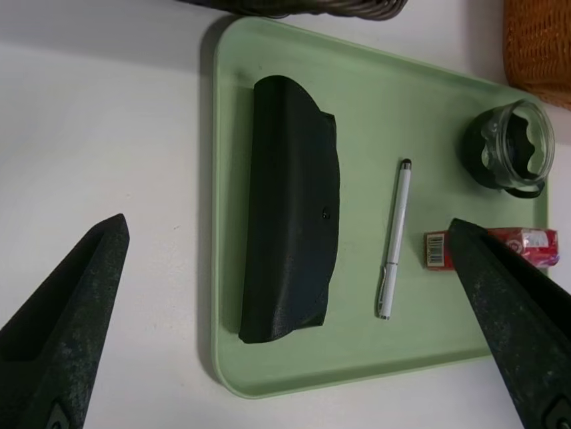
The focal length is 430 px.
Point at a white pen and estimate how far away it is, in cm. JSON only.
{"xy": [396, 234], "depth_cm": 36.4}
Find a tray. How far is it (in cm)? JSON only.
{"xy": [405, 104], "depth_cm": 37.8}
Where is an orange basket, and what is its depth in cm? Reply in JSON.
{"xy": [560, 65], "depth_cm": 38.0}
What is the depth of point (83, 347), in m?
0.089
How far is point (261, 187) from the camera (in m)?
0.285
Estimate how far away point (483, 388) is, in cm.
42.2
